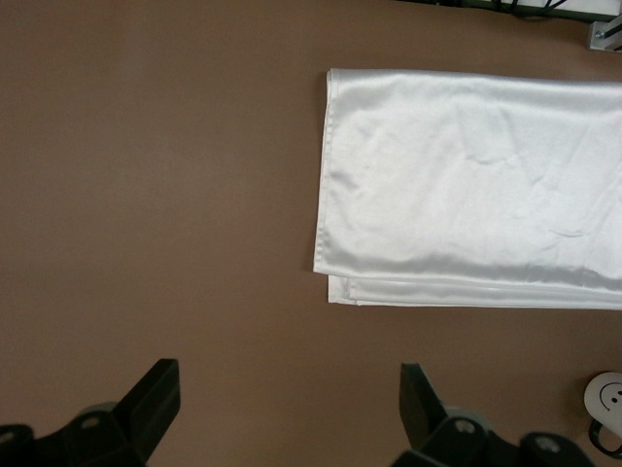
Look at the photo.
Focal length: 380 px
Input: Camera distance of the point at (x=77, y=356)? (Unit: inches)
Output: 23.2 in.
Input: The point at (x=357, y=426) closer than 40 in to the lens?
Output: Yes.
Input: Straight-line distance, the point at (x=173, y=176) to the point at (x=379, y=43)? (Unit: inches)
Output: 14.8 in.
